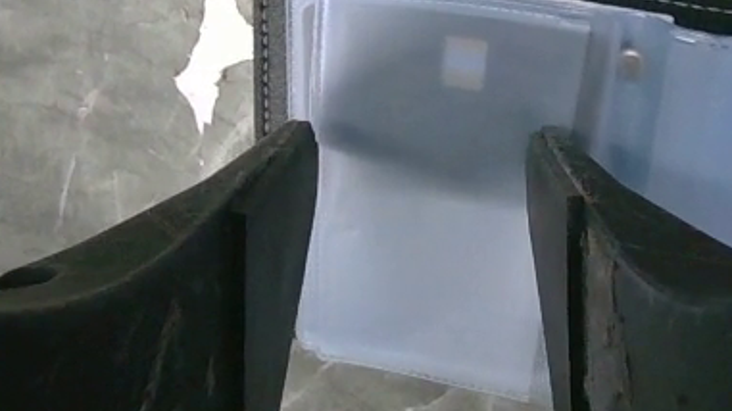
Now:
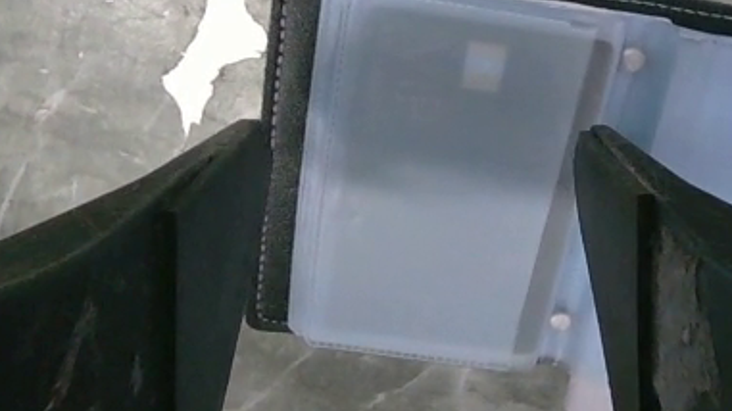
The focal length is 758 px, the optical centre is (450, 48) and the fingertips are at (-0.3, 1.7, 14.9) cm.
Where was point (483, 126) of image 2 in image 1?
[466, 134]
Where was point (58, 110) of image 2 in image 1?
[94, 108]
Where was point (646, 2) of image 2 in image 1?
out of view
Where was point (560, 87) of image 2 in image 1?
[553, 85]
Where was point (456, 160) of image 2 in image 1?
[444, 170]
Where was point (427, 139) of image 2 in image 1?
[412, 148]
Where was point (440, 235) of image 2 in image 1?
[437, 250]
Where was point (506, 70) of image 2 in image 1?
[489, 67]
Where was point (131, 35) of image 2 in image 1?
[144, 38]
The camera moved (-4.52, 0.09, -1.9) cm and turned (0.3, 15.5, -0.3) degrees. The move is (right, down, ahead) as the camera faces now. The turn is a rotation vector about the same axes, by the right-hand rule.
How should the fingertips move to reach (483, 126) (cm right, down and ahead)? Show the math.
Same point in image 1: (466, 134)
Lens distortion: small
Corrected for the turn = (466, 134) rotated by (-0.3, -15.5, 0.3) degrees = (256, 140)
Parallax in x = 256 - 483 = -227 px
Pixels from centre = 256 - 450 = -194 px
Depth = (focal length * move right - pixels from centre * move ahead) / parallax = (758 * (-4.52) - (-194) * (-1.9)) / (-227) = (-3426.16 - 368.6) / (-227) = -3794.76 / (-227) = 16.7 cm
Right of the camera = (x - centre x) * depth / focal length = (483 - 450) * 16.7 / 758 = 0.7 cm
Down from the camera = (y - centre y) * depth / focal length = (126 - 48) * 16.7 / 758 = 1.7 cm
Offset = (right, down, depth) - fingertips = (0.7, 1.7, 16.7) - (-0.3, 1.7, 14.9) = (1.0, 0.0, 1.8) cm
Between the fingers? maybe
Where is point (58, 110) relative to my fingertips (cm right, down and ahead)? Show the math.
Same point in image 1: (94, 108)
Lens distortion: small
Corrected for the turn = (94, 108) rotated by (-0.3, -15.5, 0.3) degrees = (-202, 121)
Parallax in x = -202 - 58 = -260 px
Pixels from centre = -202 - 450 = -652 px
Depth = (focal length * move right - pixels from centre * move ahead) / parallax = (758 * (-4.52) - (-652) * (-1.9)) / (-260) = (-3426.16 - 1238.8) / (-260) = -4664.96 / (-260) = 17.9 cm
Right of the camera = (x - centre x) * depth / focal length = (58 - 450) * 17.9 / 758 = -9.3 cm
Down from the camera = (y - centre y) * depth / focal length = (110 - 48) * 17.9 / 758 = 1.5 cm
Offset = (right, down, depth) - fingertips = (-9.3, 1.5, 17.9) - (-0.3, 1.7, 14.9) = (-9.0, -0.2, 3.0) cm
Between the fingers? no
